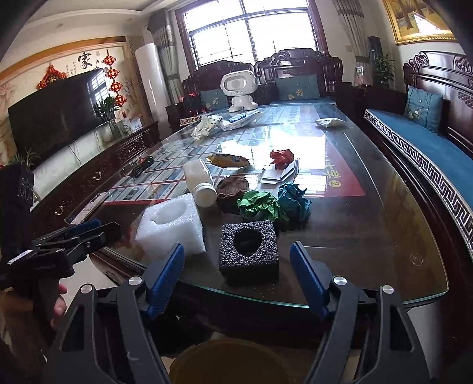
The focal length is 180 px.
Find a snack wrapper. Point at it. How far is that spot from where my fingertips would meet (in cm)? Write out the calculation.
Where the fingertips would meet: pixel (236, 248), depth ≈ 12.9 cm
Snack wrapper: pixel (228, 159), depth ≈ 40.0 cm
Ahead = object depth − fingertip depth = 40.0 − 12.9 = 27.1 cm
Right of the fingertips ≈ -1.7 cm
Down from the fingertips ≈ -12.3 cm
Straight-line distance = √(ahead² + right² + down²) = √(27.1² + (-1.7)² + (-12.3)²) = 29.8 cm
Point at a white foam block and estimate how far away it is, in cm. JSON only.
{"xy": [171, 224], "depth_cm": 21.2}
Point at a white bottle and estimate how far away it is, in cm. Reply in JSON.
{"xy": [199, 183], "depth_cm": 31.7}
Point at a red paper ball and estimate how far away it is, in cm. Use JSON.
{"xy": [280, 156], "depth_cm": 36.2}
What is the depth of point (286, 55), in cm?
166.0
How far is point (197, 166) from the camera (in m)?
0.359
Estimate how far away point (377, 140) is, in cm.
100.7
